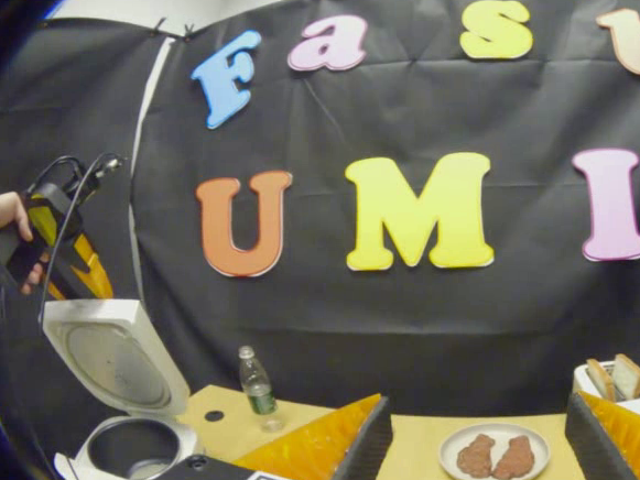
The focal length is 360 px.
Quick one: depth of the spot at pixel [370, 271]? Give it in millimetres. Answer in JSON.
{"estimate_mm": 857}
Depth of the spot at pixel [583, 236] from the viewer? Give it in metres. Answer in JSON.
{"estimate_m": 0.640}
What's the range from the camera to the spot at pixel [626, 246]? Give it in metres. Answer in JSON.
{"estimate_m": 0.586}
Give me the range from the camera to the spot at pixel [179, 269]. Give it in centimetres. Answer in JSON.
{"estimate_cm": 101.1}
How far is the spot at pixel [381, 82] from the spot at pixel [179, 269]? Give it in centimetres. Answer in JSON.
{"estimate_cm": 82.0}
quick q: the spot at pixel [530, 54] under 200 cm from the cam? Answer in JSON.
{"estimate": true}
